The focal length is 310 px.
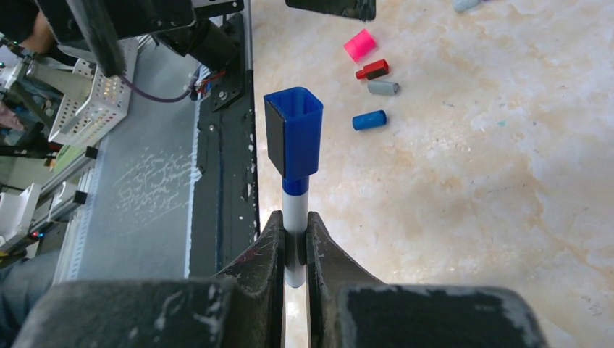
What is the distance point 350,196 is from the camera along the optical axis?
0.303 meters

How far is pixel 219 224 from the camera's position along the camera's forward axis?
0.400 metres

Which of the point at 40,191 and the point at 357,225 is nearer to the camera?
the point at 357,225

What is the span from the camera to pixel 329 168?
1.081 feet

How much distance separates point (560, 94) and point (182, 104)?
547 millimetres

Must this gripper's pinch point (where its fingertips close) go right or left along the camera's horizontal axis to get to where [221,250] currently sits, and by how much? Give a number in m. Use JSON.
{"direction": "left", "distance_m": 0.101}

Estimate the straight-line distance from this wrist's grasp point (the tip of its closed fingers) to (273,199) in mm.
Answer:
217

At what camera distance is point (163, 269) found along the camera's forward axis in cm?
43.5

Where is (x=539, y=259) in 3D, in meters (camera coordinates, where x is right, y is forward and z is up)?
(0.151, 0.201, -0.054)

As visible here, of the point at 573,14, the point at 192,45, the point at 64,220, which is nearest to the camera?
the point at 573,14

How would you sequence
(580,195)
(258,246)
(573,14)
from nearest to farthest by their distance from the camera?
(258,246) → (580,195) → (573,14)

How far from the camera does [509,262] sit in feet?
0.691

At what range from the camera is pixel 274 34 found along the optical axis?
0.481 m

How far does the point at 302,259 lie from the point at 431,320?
9.5cm

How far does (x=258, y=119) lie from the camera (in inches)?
17.03

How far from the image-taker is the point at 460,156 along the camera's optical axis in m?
0.253

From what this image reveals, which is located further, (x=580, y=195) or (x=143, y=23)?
(x=580, y=195)

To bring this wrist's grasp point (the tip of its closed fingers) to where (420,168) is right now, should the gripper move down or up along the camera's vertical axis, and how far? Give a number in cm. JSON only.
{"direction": "up", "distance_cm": 2.7}

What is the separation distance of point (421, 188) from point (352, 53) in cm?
17.8

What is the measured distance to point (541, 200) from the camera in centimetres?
21.1

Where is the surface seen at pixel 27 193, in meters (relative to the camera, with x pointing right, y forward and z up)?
(-0.773, 0.853, -0.047)

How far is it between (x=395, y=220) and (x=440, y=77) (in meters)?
0.138

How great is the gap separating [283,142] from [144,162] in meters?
0.585

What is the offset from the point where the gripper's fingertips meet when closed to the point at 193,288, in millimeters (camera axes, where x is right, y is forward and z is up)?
(-9, -115, 8)

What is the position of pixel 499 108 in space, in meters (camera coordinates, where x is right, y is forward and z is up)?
(0.154, 0.248, 0.054)

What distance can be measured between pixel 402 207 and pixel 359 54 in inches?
7.25

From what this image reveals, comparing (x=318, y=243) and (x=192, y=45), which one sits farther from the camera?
(x=192, y=45)
